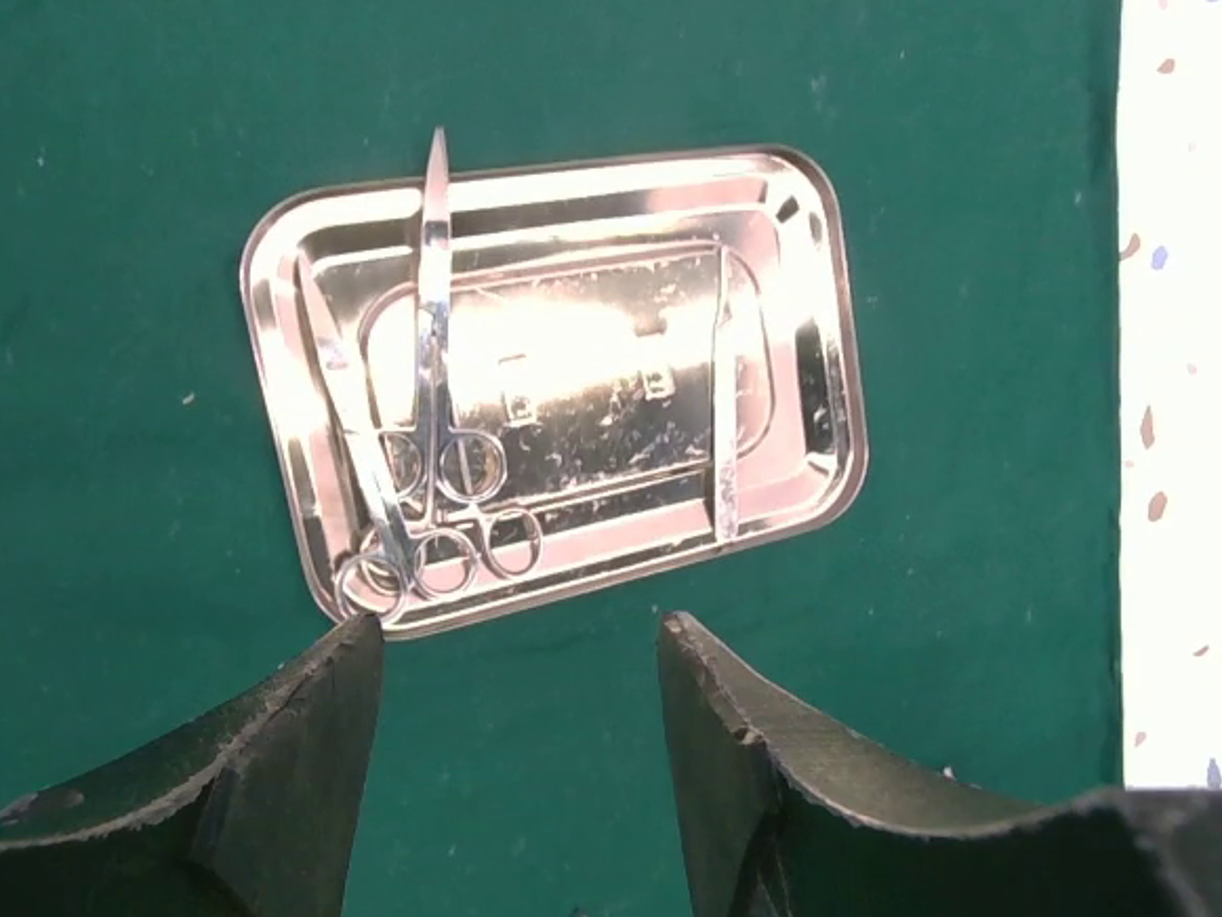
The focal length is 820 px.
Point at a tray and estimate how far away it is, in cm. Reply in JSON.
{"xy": [575, 209], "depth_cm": 32.6}
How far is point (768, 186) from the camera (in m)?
0.353
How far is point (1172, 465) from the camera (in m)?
0.450
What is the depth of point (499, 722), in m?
0.332
